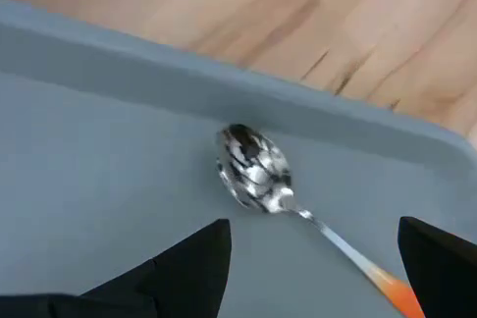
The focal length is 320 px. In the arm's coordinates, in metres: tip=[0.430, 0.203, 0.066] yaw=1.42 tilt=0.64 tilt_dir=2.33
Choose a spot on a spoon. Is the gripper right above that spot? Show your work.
Spoon: pixel (255, 179)
Spot straight below the gripper: (257, 229)
Error right in the image ≈ -0.010 m
Error up in the image ≈ 0.022 m
Image right, in the arm's axes = (cos(yaw), sin(yaw)) = (cos(1.42), sin(1.42)) = (0.150, 0.989)
Image up, in the arm's axes = (-sin(yaw), cos(yaw)) = (-0.989, 0.150)
Move = error right · image right + error up · image up = -0.010 · (0.150, 0.989) + 0.022 · (-0.989, 0.150) = (-0.023, -0.007) m
New position = tip + move = (0.430, 0.203) + (-0.023, -0.007) = (0.407, 0.196) m
Length of the move = √((-0.023)² + (-0.007)²) = 0.024 m
Lined up (within 0.02 m)? 0.024 ≥ 0.02, so no
